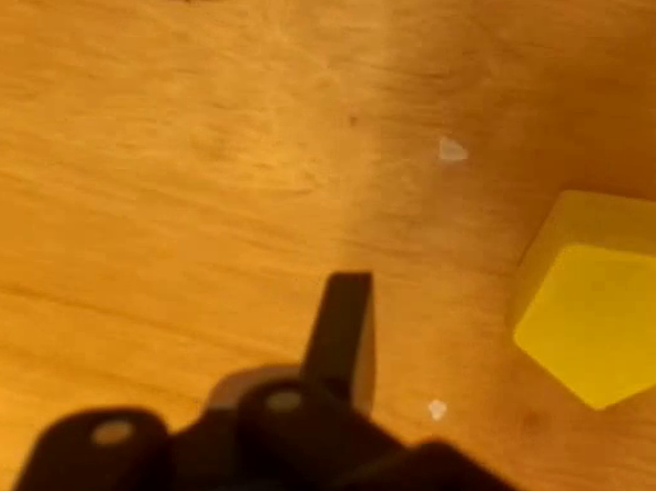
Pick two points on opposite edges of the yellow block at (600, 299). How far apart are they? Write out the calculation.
Physical span ≈ 4.9 cm
Edges: (588, 192), (613, 402)
Span in pixels = √((613 - 588)² + (402 - 192)²) = 211 px
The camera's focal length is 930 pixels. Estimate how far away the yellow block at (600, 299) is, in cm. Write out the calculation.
Distance = focal length · physical span / span in pixels = 930 · 4.9 / 211 = 21.6 cm
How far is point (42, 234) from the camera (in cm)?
24.4
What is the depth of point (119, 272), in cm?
24.6
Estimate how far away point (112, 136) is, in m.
0.23
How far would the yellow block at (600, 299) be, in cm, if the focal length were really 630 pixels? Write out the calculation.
Distance = focal length · physical span / span in pixels = 630 · 4.9 / 211 = 14.6 cm
